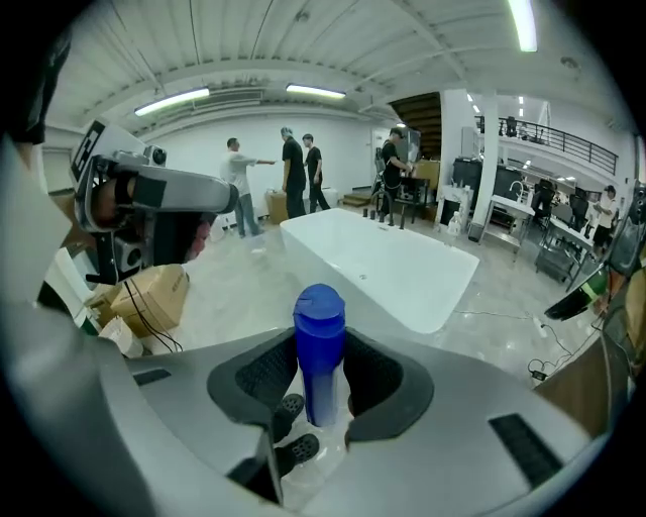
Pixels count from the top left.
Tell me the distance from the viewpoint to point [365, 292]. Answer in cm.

59.9 cm.

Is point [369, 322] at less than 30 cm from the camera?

no

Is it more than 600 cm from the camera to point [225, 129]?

no

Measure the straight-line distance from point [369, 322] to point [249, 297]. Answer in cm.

It comes to 118.9 cm.

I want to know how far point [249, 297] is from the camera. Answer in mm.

It's about 1384 mm away.

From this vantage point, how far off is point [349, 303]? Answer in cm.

The depth is 74.5 cm.

